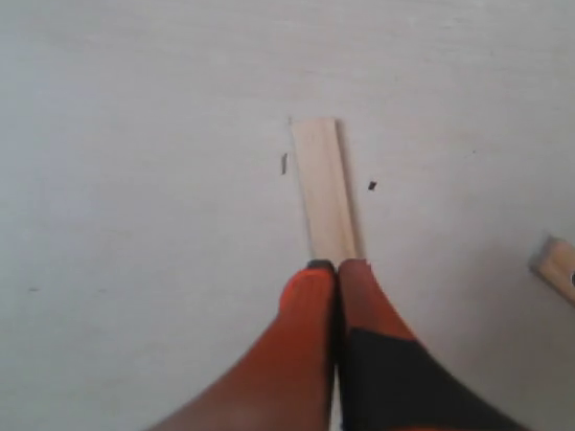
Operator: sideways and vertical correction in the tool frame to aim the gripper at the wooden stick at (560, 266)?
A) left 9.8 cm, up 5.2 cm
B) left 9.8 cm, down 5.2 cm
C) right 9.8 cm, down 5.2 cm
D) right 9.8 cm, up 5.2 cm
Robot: C
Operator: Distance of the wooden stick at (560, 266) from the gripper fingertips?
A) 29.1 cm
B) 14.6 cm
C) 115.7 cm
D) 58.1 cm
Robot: B
